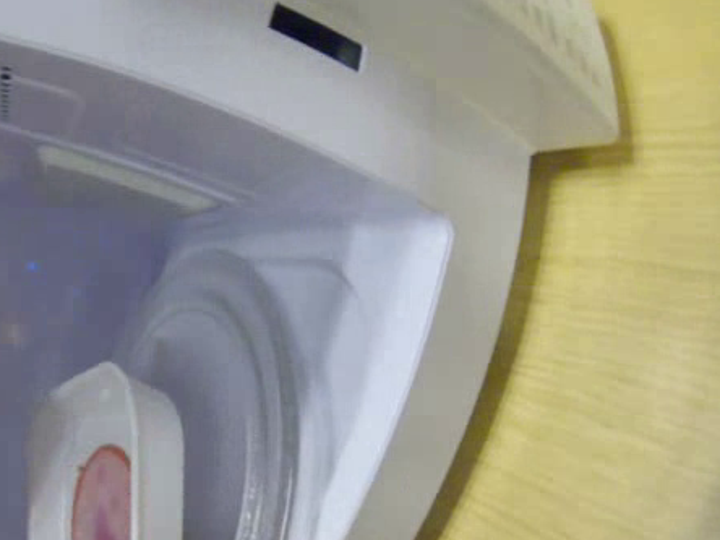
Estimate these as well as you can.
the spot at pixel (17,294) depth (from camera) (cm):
29
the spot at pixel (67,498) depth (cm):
15
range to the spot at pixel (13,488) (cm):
29
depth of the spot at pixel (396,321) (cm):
14
